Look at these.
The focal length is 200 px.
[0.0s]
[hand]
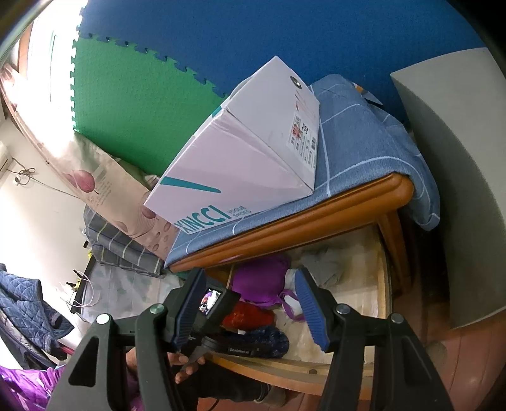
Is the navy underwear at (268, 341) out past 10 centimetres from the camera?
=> Yes
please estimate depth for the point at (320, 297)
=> 8.5 centimetres
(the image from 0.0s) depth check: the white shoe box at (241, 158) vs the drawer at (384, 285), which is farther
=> The drawer
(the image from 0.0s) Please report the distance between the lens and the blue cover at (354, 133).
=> 17.6 centimetres
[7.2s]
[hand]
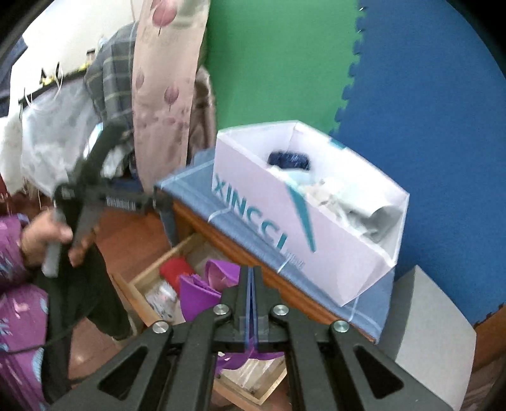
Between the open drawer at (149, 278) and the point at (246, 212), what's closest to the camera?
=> The point at (246, 212)
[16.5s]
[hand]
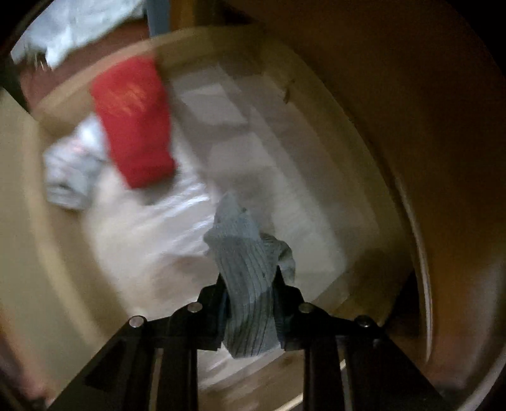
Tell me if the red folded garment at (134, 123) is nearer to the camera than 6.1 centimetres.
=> No
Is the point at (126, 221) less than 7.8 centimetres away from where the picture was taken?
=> No
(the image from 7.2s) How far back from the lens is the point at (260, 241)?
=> 28.3 centimetres
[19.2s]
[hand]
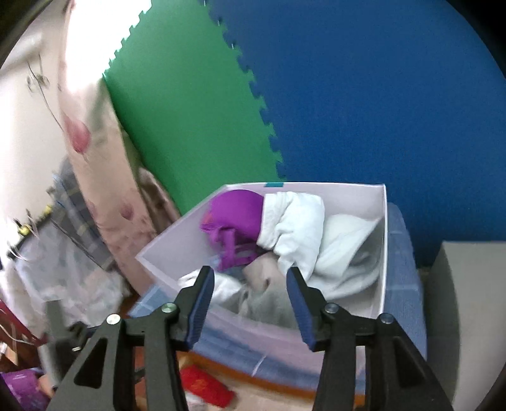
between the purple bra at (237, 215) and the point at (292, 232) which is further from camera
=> The purple bra at (237, 215)
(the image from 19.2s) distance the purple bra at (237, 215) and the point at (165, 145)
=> 54.7 centimetres
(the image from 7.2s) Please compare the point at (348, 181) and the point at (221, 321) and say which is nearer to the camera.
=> The point at (221, 321)
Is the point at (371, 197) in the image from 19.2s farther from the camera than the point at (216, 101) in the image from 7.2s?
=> No
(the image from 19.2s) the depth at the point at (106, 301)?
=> 83.6 centimetres
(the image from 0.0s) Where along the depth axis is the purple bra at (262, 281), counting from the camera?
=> 41.3 centimetres
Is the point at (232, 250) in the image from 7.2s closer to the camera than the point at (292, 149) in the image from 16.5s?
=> No
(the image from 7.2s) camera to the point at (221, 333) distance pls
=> 6.8 centimetres
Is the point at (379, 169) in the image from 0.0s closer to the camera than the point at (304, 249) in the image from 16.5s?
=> Yes
